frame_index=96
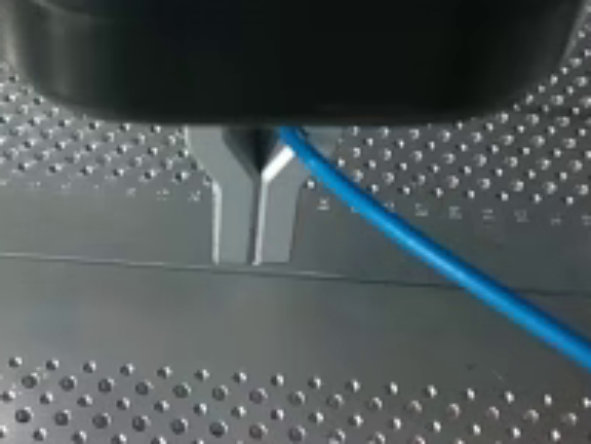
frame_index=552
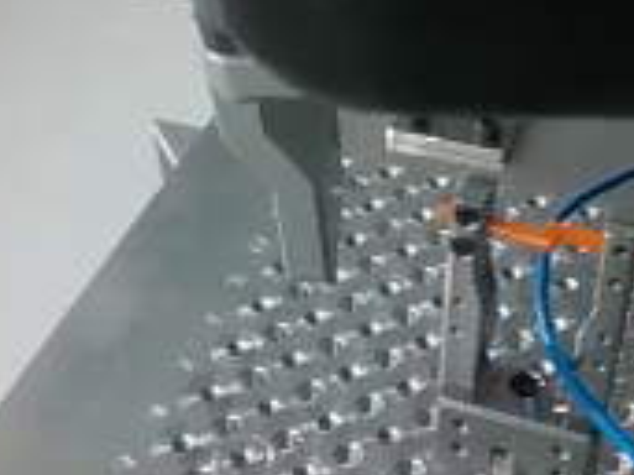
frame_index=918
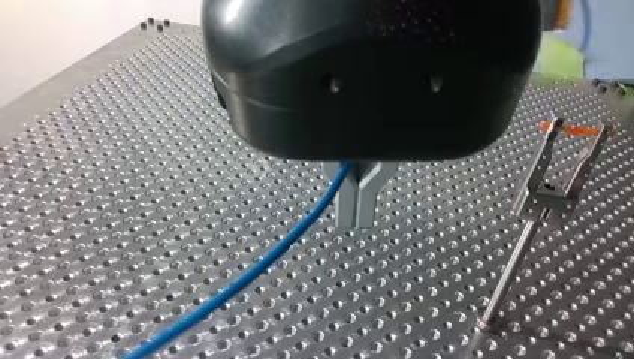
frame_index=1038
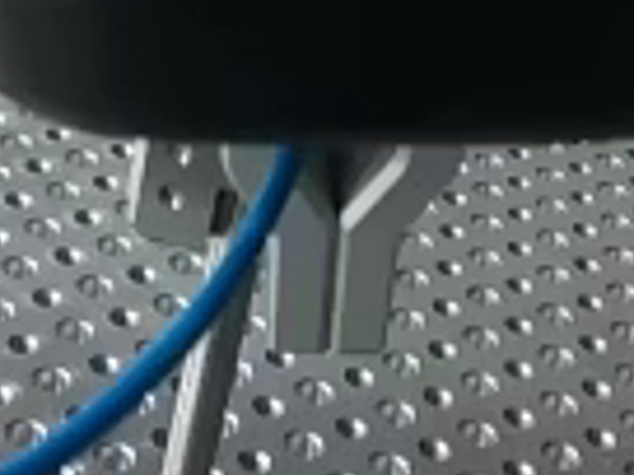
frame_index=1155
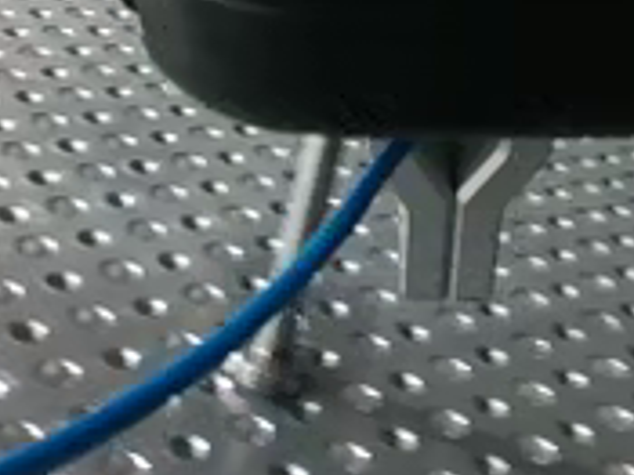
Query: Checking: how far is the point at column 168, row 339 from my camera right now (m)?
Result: 0.243 m
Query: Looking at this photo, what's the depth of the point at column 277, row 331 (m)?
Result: 0.232 m
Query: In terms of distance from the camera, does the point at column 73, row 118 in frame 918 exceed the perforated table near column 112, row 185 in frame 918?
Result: yes
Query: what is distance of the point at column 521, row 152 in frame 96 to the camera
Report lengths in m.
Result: 0.626 m
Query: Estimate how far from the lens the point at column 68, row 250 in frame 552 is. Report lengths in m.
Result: 1.473 m
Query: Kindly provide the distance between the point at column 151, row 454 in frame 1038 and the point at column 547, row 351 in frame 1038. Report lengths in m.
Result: 0.120 m
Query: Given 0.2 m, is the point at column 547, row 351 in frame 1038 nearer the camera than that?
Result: no
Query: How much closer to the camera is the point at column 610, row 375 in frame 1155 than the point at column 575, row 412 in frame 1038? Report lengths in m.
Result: 0.080 m
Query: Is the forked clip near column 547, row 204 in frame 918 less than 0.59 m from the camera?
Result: yes
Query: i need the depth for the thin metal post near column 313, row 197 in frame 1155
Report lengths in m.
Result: 0.214 m
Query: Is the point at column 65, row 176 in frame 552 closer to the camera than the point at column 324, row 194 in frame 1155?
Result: no
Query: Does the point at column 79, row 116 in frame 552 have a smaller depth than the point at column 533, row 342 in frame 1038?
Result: no
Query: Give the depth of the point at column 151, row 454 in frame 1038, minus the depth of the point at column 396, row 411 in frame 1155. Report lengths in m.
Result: 0.072 m
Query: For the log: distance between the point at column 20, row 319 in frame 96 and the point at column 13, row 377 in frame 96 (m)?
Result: 0.037 m
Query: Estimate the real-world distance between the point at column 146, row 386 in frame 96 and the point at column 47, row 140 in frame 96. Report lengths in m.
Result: 0.189 m
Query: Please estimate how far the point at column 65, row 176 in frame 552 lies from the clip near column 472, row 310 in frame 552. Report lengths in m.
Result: 1.429 m
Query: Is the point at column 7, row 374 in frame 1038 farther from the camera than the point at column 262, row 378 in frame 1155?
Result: yes
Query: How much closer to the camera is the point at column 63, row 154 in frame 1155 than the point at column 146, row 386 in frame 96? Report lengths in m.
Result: 0.191 m
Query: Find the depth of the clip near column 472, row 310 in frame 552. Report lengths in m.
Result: 0.194 m
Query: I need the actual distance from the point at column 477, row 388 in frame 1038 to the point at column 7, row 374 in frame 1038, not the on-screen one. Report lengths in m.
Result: 0.119 m
